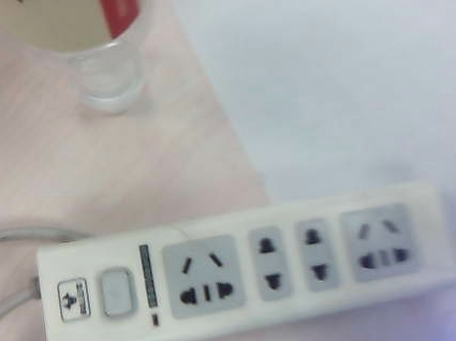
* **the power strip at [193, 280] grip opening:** 5.5 cm
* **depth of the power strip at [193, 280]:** 22.5 cm
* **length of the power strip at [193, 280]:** 19.3 cm
